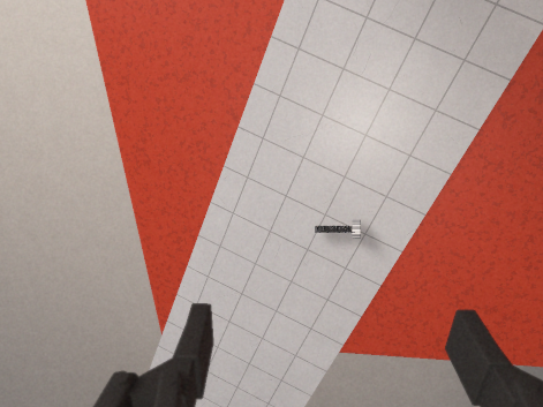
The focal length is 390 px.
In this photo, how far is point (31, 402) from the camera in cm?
209.5

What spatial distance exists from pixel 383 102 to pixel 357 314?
0.228m

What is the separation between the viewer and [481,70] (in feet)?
1.075

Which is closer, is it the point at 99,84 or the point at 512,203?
the point at 512,203

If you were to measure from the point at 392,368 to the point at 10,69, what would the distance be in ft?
6.012

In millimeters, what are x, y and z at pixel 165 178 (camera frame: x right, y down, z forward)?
(-118, -28, 435)

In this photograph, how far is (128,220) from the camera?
1.562 meters

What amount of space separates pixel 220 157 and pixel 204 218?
0.074m

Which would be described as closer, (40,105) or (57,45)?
(57,45)

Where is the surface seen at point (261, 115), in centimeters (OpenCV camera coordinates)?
(-1.0, -8.7, 38.6)

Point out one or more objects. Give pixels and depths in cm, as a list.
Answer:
- bolt (341, 228): 38.9 cm

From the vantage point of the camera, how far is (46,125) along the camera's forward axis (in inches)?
59.57

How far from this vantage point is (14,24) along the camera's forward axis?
141.2cm

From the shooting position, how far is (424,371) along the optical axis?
4.765 ft

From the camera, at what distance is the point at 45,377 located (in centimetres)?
199.9

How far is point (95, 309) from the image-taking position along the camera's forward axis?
176.2cm

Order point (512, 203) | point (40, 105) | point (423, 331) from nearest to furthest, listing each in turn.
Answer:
1. point (512, 203)
2. point (423, 331)
3. point (40, 105)

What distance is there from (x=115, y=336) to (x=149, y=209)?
61.70 inches
